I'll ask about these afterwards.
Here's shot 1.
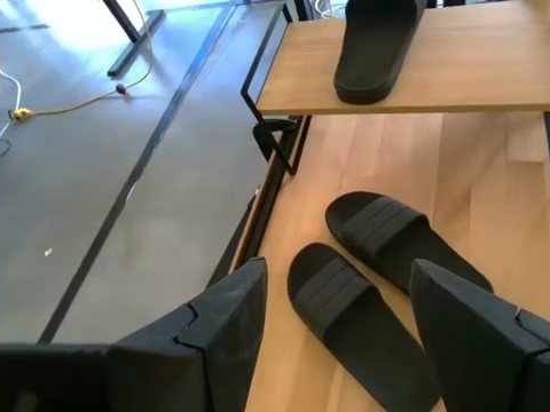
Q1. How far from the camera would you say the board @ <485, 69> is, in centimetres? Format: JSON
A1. {"answer_cm": 42.9}

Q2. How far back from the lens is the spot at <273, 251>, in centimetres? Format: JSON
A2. {"answer_cm": 55.2}

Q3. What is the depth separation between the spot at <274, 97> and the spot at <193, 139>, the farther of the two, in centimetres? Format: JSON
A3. {"answer_cm": 157.3}

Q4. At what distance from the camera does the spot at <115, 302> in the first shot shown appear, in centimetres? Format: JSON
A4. {"answer_cm": 165.8}

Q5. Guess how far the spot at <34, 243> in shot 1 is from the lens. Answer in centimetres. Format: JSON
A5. {"answer_cm": 201.8}

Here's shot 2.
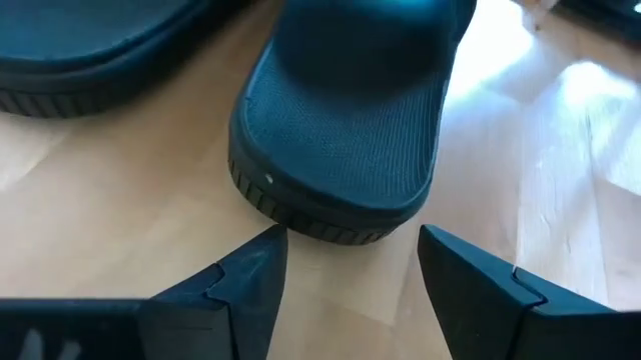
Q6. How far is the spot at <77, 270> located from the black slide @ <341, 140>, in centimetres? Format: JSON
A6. {"answer_cm": 9.6}

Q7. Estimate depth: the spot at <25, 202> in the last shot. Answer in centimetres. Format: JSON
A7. {"answer_cm": 10.9}

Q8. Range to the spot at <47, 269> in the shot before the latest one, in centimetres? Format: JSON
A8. {"answer_cm": 189.1}

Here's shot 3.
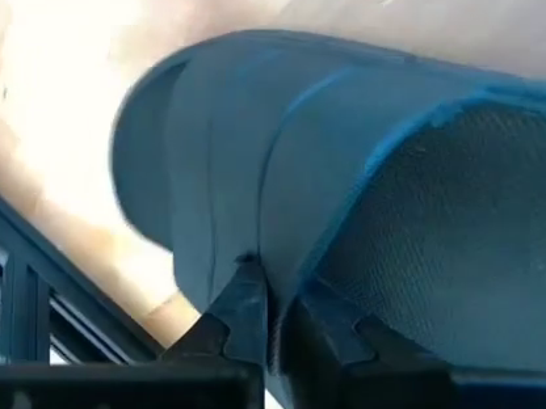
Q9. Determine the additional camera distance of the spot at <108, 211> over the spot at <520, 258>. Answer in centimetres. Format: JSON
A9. {"answer_cm": 7.1}

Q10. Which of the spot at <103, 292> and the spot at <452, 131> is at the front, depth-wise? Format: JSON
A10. {"answer": "spot at <452, 131>"}

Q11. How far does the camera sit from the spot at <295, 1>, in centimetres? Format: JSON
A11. {"answer_cm": 13.5}

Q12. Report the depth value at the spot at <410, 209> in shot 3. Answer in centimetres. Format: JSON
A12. {"answer_cm": 13.7}

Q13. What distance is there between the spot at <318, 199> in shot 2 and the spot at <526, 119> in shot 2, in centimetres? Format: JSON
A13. {"answer_cm": 15.8}

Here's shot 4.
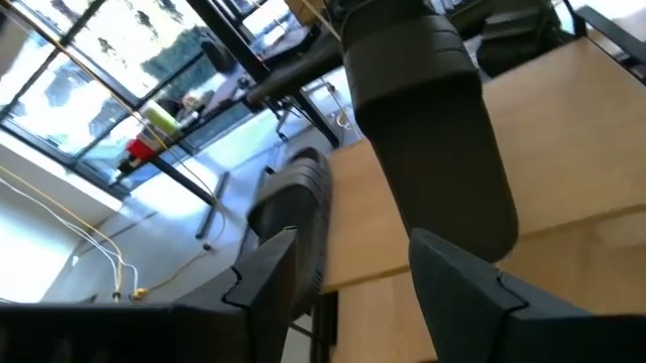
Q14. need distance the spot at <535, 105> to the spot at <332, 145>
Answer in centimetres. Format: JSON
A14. {"answer_cm": 207.3}

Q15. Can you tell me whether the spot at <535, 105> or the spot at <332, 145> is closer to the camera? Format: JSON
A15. {"answer": "spot at <535, 105>"}

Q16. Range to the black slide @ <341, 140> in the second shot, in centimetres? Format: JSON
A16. {"answer_cm": 11.6}

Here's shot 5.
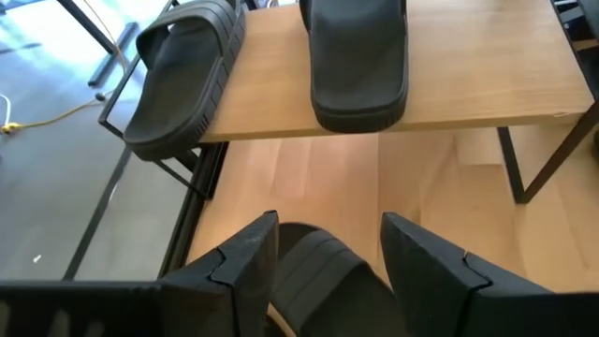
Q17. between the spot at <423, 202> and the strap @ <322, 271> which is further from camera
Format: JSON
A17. {"answer": "spot at <423, 202>"}

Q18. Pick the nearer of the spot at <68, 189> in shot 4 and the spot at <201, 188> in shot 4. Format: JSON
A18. {"answer": "spot at <201, 188> in shot 4"}

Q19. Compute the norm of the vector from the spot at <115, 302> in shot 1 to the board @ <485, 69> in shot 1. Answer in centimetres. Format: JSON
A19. {"answer_cm": 165.7}

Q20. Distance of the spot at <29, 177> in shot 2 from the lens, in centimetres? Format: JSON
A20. {"answer_cm": 11.3}

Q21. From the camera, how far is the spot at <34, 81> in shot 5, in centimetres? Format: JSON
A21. {"answer_cm": 262.1}

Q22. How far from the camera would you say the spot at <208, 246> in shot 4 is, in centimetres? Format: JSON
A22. {"answer_cm": 252.7}

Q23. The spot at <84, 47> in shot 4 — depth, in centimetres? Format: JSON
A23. {"answer_cm": 311.2}

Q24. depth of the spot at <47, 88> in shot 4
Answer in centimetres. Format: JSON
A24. {"answer_cm": 338.0}

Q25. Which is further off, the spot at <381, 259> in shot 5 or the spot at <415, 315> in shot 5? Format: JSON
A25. {"answer": "spot at <381, 259> in shot 5"}

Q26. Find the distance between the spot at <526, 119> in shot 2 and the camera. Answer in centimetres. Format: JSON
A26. {"answer_cm": 19.1}

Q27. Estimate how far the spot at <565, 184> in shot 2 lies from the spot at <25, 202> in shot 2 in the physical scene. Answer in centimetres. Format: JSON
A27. {"answer_cm": 24.0}

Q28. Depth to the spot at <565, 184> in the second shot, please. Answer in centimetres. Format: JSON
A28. {"answer_cm": 17.2}

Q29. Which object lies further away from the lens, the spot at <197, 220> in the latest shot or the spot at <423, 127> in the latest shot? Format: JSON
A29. {"answer": "spot at <197, 220> in the latest shot"}

